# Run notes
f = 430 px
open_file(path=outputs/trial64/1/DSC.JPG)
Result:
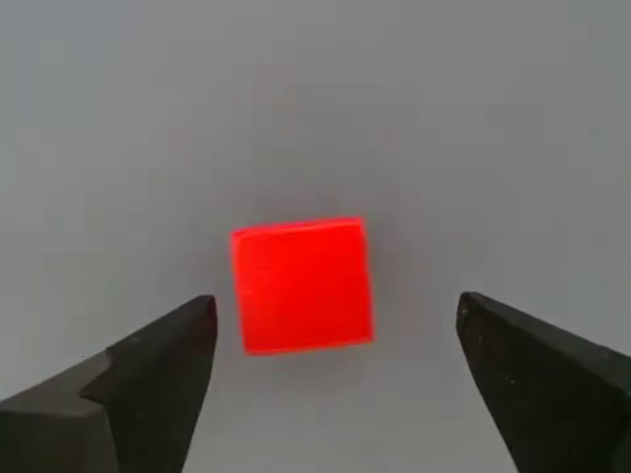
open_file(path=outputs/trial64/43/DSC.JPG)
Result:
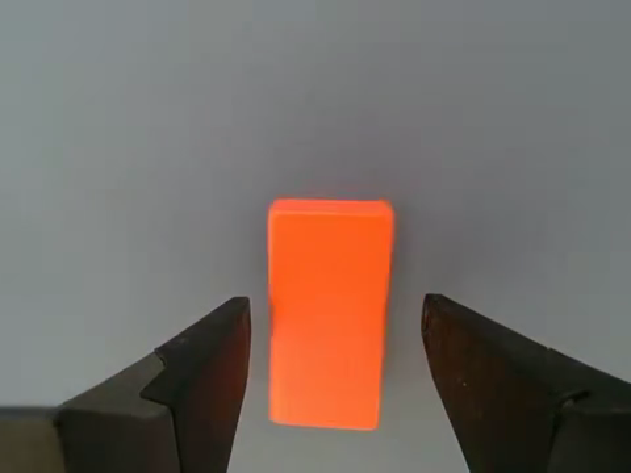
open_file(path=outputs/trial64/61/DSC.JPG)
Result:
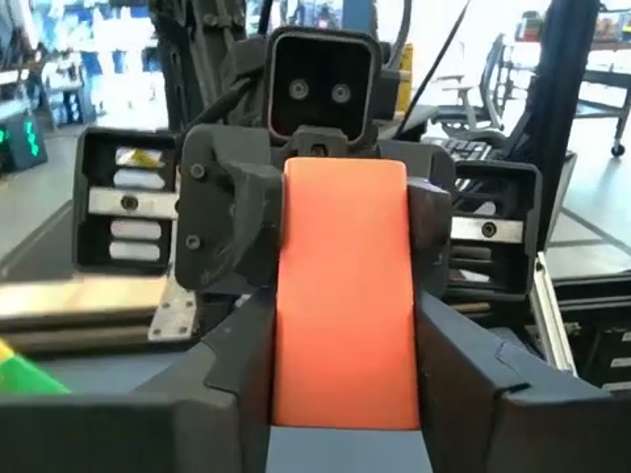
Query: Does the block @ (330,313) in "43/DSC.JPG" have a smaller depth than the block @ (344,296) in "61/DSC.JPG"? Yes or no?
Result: no
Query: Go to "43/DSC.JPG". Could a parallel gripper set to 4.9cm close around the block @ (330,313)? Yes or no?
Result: yes
